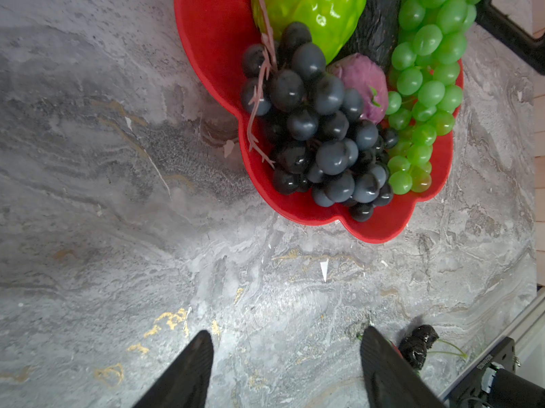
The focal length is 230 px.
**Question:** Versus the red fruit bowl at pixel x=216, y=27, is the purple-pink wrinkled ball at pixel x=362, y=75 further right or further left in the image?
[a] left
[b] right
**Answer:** [b] right

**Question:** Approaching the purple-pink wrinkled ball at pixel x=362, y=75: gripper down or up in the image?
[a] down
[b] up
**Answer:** [b] up

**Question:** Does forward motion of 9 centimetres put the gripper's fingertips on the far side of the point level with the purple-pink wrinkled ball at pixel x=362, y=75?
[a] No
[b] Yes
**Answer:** [a] No

